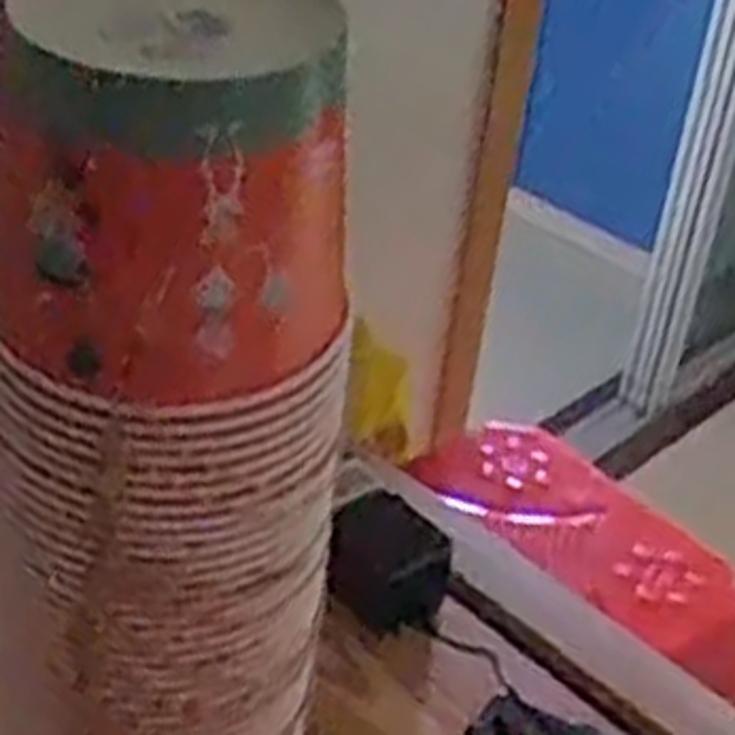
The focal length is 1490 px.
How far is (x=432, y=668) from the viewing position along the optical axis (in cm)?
82.4

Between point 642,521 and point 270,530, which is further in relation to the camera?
point 642,521

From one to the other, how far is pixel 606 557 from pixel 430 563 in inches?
15.03

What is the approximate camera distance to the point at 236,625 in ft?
2.164

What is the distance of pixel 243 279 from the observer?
0.564 meters

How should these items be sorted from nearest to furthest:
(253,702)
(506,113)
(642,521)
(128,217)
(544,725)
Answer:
(128,217) < (253,702) < (544,725) < (642,521) < (506,113)

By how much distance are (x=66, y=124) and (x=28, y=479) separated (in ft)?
0.561

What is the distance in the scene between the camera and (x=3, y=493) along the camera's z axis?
0.651 meters

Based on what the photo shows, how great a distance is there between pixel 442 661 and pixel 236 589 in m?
0.212

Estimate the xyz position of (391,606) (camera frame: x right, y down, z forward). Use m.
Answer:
(0.013, 0.133, 0.837)

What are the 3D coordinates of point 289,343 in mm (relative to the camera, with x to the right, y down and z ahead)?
(-31, -10, 598)

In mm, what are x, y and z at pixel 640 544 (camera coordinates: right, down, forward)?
(216, 140, 1204)

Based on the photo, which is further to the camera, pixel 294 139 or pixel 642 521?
pixel 642 521

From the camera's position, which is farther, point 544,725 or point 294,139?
point 544,725

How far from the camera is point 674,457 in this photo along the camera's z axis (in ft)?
7.418

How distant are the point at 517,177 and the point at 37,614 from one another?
2.161m

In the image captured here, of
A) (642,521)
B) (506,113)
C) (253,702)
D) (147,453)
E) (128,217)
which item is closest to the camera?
(128,217)

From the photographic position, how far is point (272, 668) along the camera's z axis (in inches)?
27.07

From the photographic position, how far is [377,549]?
0.848m

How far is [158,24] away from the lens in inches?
22.40

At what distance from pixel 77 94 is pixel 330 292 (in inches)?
5.83

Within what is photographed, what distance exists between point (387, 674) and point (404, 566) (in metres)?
0.065

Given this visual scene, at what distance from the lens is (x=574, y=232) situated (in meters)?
2.604
